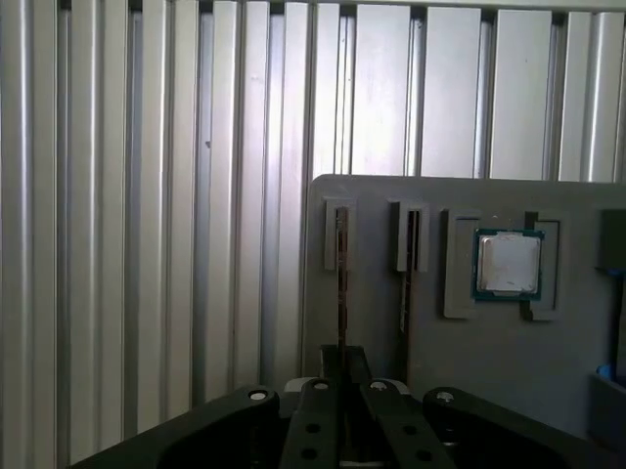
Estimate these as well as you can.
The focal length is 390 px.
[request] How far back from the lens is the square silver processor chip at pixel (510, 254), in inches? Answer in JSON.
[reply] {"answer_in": 7.8}
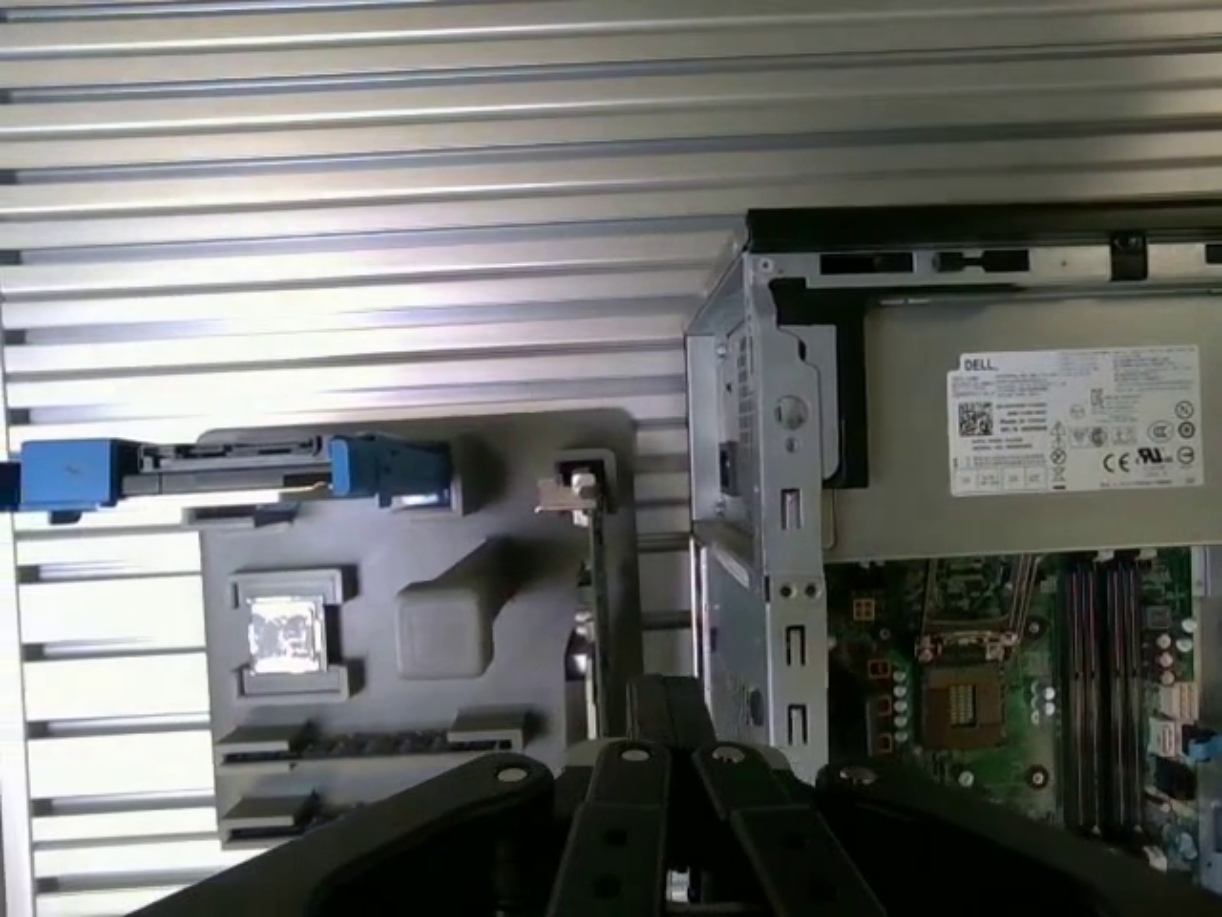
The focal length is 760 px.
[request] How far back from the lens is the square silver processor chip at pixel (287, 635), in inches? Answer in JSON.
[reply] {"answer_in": 14.2}
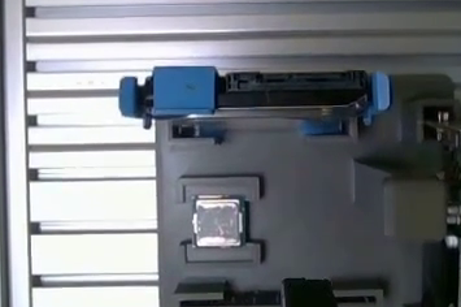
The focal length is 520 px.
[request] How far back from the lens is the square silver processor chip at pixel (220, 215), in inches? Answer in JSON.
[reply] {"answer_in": 14.1}
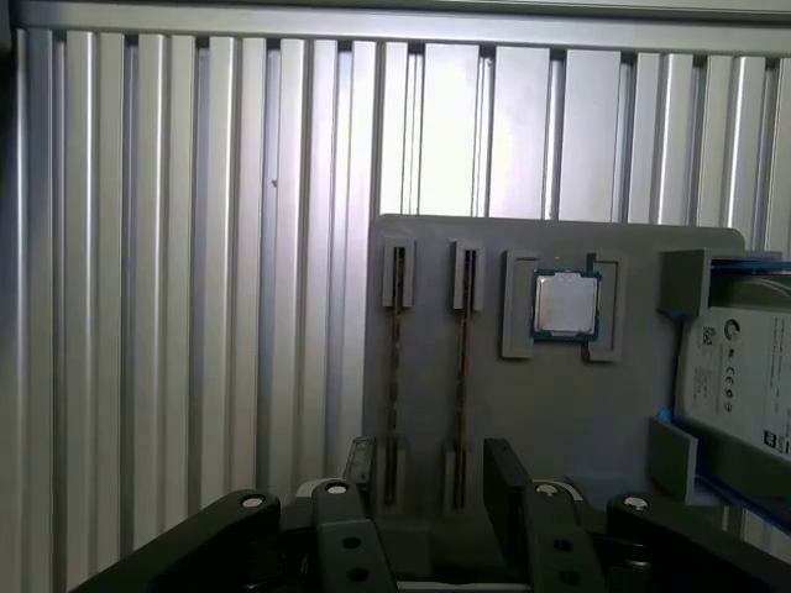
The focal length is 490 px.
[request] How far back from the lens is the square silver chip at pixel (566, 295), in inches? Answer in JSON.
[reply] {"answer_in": 10.1}
